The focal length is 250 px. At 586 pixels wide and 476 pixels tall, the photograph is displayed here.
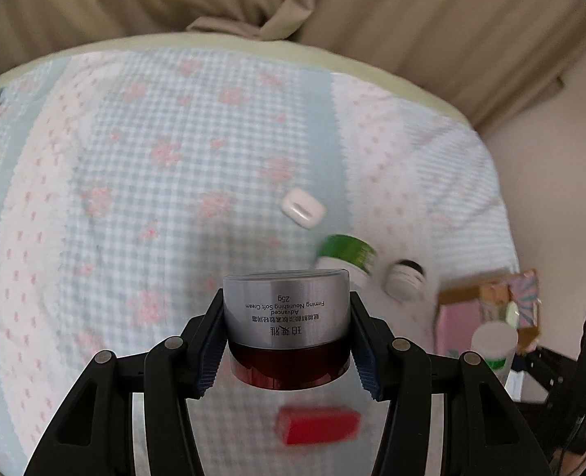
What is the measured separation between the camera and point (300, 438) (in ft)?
0.77

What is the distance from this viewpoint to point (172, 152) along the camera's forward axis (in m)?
0.33

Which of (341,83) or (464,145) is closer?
(341,83)

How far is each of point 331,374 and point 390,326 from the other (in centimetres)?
30.4

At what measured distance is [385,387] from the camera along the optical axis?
0.06 m

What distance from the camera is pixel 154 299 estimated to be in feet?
0.89

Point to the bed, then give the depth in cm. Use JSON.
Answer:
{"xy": [125, 166], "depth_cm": 30.3}

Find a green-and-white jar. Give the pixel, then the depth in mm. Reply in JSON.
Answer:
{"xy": [346, 255], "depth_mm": 303}

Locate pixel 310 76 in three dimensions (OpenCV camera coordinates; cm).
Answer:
(3.9, -34.3, 45.5)

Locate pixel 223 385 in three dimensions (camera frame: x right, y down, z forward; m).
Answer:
(-0.084, 0.180, 0.262)

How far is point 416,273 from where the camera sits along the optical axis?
1.133 ft

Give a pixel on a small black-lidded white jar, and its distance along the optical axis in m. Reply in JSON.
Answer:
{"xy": [405, 278], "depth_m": 0.344}

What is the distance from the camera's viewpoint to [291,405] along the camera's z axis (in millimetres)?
275

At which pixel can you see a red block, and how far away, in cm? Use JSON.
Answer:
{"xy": [317, 426], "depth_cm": 24.6}

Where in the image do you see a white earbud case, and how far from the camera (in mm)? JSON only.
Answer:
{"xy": [303, 208], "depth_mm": 361}

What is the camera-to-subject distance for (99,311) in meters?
0.24

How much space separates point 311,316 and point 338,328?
0.047 feet

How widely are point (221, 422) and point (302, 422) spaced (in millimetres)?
100

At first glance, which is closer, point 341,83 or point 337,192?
point 337,192

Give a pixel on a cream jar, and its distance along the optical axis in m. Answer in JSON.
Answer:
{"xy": [287, 309], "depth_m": 0.084}

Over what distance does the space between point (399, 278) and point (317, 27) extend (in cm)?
59.3

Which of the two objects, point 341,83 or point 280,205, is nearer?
point 280,205

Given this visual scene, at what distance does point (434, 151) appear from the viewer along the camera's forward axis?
0.52 m
